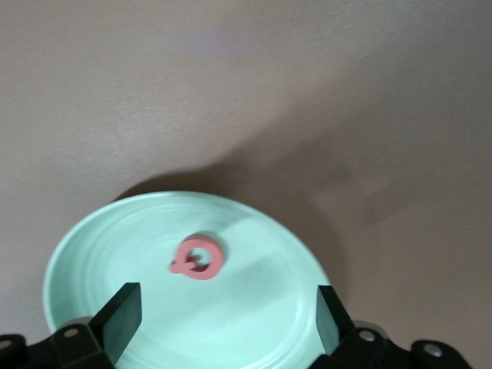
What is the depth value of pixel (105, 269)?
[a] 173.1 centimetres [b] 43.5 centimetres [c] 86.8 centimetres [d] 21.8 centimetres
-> [d]
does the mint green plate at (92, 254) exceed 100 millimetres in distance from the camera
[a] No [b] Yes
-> [b]
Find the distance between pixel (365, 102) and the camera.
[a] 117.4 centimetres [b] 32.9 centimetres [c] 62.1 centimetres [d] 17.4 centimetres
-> [d]
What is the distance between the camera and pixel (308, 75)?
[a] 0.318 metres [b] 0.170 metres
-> [b]
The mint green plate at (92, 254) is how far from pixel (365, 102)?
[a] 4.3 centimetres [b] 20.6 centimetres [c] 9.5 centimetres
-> [b]
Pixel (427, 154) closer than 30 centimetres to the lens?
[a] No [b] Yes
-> [b]
